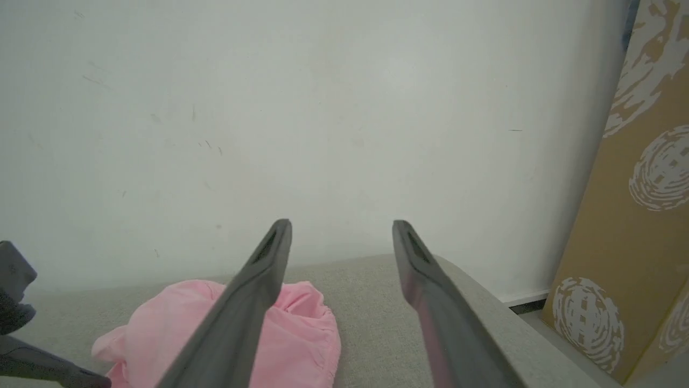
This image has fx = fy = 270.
Measure how far the garment near (309, 334) and the white wall near (323, 107) are from each other. Measure in metres.
Answer:
0.375 m
Calculate the distance from the point at (245, 26) to the point at (552, 68). Measure in metres.
Answer:
0.641 m
Depth reading at the point at (245, 26) in metres?
Answer:
0.420 m
Work out which of the garment near (309, 334) and the white wall near (323, 107) is closer to the camera.
Answer:
the garment
